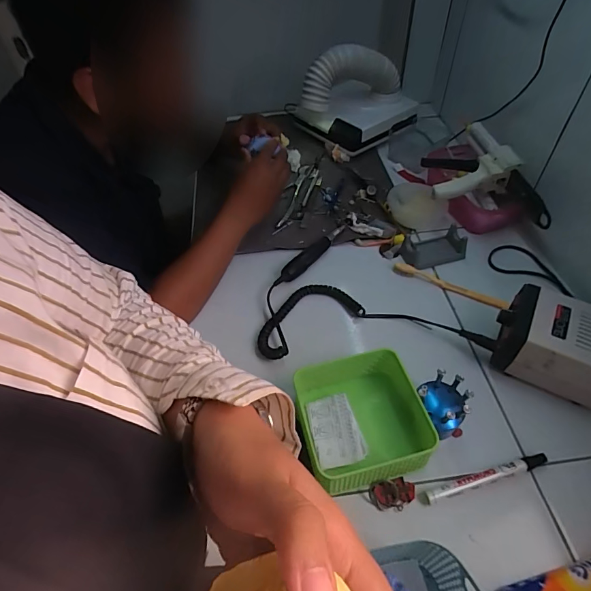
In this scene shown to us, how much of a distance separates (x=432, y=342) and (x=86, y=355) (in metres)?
0.474

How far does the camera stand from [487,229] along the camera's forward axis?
26.48 inches

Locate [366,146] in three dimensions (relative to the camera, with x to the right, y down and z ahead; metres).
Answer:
(0.150, -0.313, 0.832)

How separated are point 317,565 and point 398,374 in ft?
1.223

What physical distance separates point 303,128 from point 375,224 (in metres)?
0.327

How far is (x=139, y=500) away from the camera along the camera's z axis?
0.173 metres

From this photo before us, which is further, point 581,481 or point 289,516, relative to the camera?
point 581,481

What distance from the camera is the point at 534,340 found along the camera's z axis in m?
0.452

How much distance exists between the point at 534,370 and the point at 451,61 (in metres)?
0.755

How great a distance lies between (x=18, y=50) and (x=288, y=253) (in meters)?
1.061

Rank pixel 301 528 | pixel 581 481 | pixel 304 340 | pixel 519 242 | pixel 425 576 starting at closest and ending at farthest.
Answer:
1. pixel 301 528
2. pixel 425 576
3. pixel 581 481
4. pixel 304 340
5. pixel 519 242

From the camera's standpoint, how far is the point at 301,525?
0.130 meters

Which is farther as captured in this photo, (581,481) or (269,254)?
(269,254)

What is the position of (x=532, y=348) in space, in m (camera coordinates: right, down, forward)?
(0.273, 0.062, 0.456)

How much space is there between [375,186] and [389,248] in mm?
165

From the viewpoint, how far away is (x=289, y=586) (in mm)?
123

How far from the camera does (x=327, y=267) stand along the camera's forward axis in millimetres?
647

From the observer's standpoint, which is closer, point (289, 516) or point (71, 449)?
point (289, 516)

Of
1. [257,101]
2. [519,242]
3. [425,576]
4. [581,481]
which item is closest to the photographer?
[425,576]

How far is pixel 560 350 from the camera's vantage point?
0.444m

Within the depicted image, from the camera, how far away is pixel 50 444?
6.04 inches

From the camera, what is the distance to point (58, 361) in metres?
0.176

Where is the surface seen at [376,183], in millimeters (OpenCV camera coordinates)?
(157, -218, 768)
